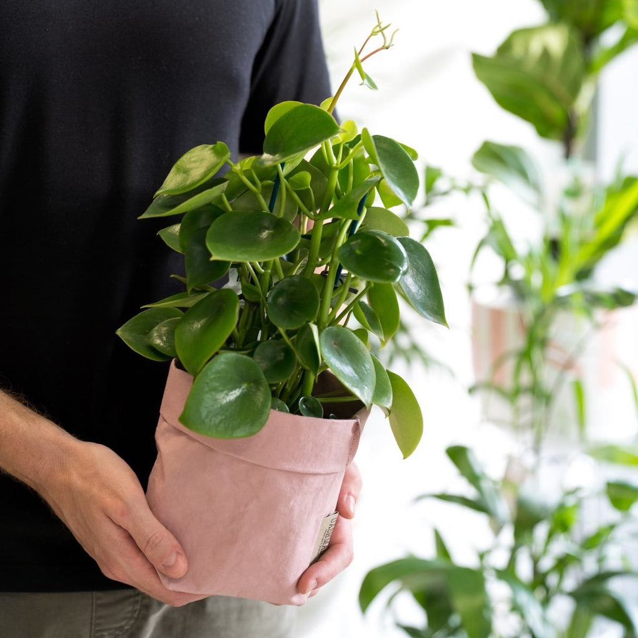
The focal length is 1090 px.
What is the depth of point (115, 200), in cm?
90.9
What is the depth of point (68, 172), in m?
0.891
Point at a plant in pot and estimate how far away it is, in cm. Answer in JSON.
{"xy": [278, 336], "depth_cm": 73.2}
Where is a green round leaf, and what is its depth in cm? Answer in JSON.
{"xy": [250, 237], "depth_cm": 67.0}
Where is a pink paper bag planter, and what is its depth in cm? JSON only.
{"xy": [248, 498], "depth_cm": 71.5}
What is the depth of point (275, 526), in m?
0.722
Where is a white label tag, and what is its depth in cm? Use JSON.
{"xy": [324, 535], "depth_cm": 78.2}
